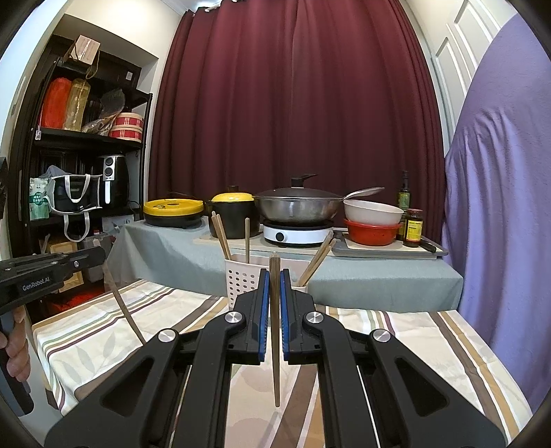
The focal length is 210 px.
The distance from the camera to point (288, 237) is 66.4 centimetres.
The distance from the camera to point (232, 320) is 7.3 centimetres.
The distance from the camera to point (354, 233) is 69.3 centimetres.
The distance from the camera to point (206, 197) is 123.9 centimetres.
The distance from the camera to point (281, 372) is 29.9 centimetres.
The distance from the camera to point (361, 186) is 102.4 centimetres.
The distance of point (232, 320) from point (206, 197) is about 124.8 centimetres.
